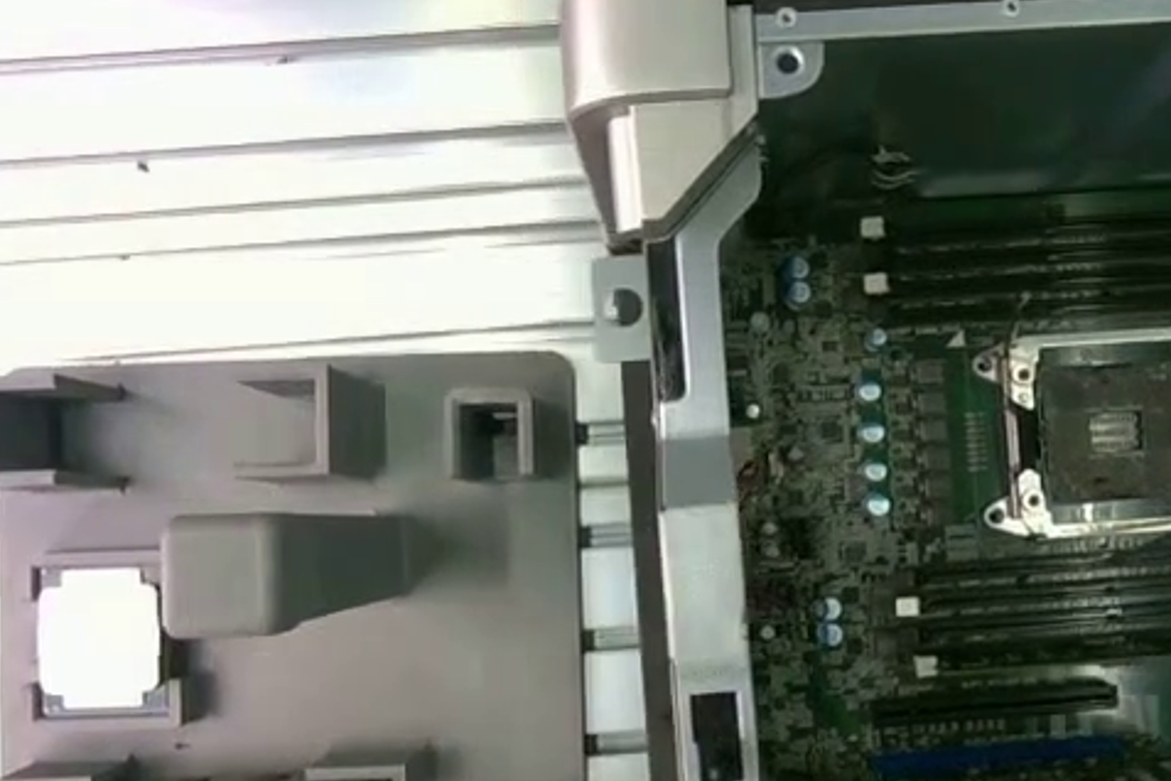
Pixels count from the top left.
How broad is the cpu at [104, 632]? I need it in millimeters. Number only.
43

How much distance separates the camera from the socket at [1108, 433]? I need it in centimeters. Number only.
35.9

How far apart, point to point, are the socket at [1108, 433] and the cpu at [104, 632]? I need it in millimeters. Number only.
374

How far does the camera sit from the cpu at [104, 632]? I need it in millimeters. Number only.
349

